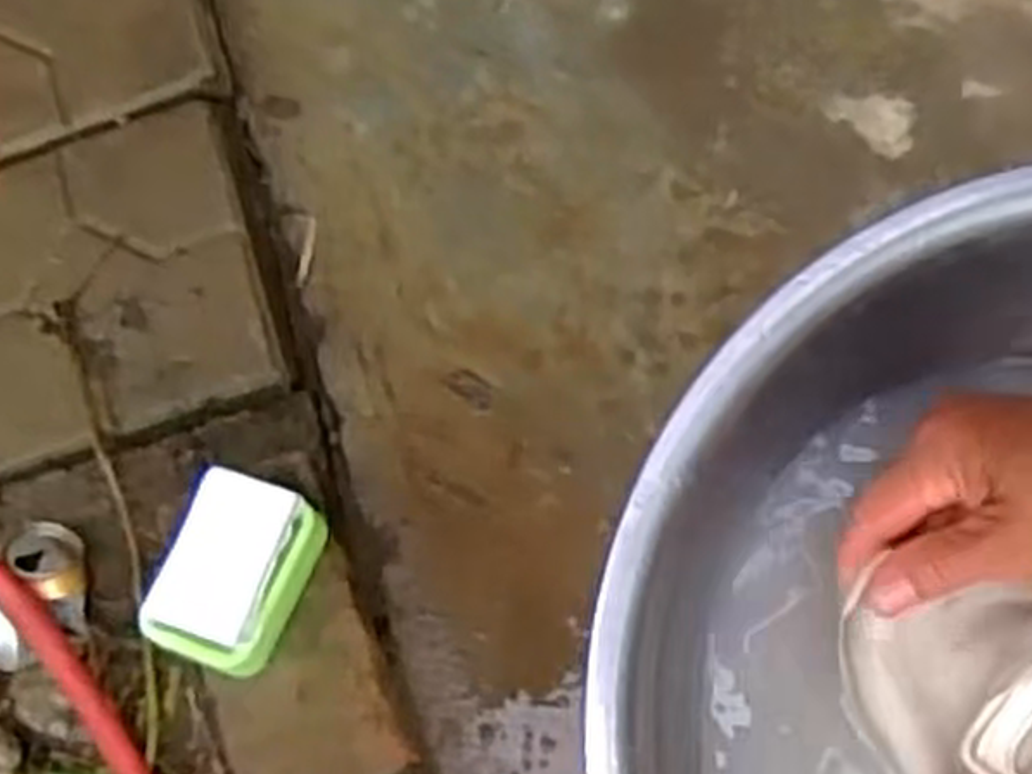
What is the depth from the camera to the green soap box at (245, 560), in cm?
85.5
